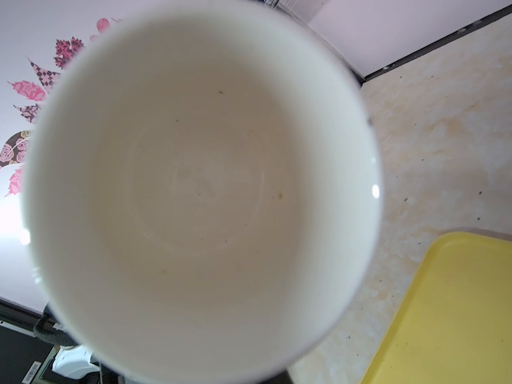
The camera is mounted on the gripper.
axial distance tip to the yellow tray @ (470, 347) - 0.079m
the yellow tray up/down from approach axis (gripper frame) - 0.154m down
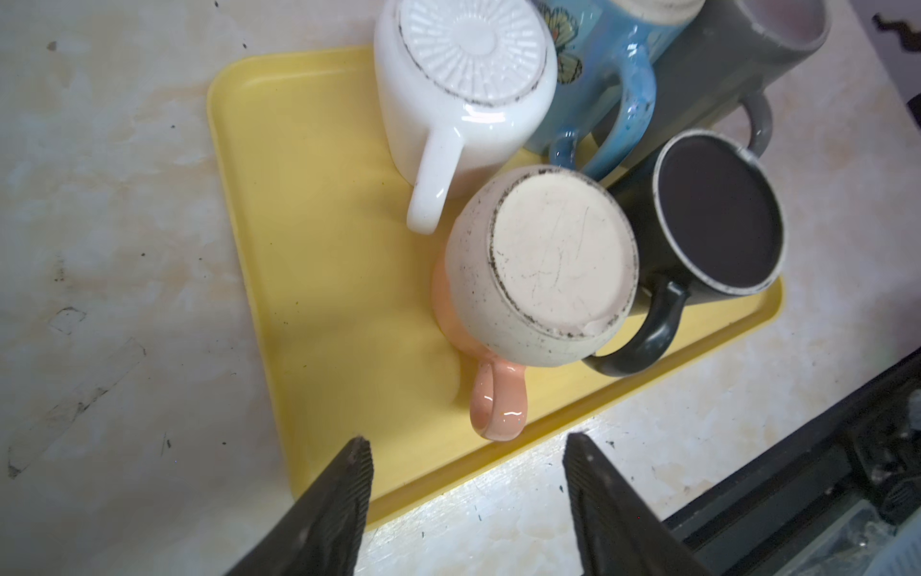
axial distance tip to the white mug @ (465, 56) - 0.114m
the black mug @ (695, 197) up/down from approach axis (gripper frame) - 0.049m up
